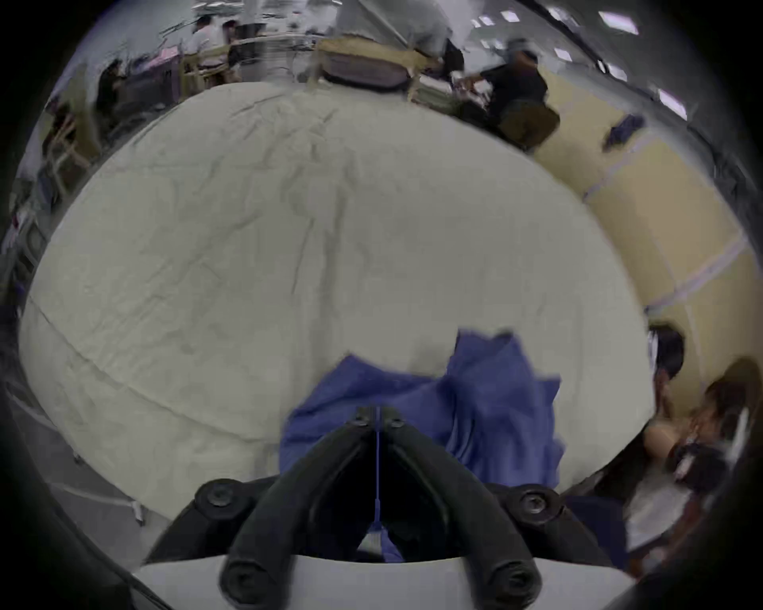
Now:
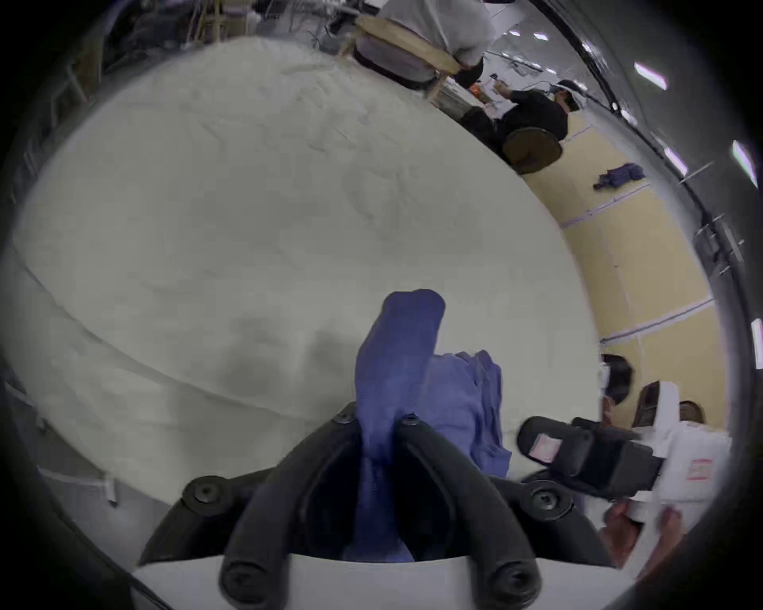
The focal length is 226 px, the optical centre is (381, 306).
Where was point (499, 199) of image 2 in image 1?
[491, 170]
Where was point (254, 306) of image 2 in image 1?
[181, 316]
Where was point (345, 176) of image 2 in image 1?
[282, 180]
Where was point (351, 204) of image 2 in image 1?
[284, 203]
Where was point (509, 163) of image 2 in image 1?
[512, 143]
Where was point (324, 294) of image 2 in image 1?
[243, 296]
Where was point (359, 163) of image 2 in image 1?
[301, 164]
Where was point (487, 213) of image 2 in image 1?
[472, 184]
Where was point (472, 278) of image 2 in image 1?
[450, 253]
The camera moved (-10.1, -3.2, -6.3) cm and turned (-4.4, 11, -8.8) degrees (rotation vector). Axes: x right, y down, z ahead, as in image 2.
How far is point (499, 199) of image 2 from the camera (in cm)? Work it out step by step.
In image 1: (491, 170)
Lens distortion: too large to triangulate
Estimated depth ≈ 54.8 cm
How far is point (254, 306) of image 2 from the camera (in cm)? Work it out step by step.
In image 1: (181, 316)
Lens distortion: too large to triangulate
Estimated depth ≈ 18.3 cm
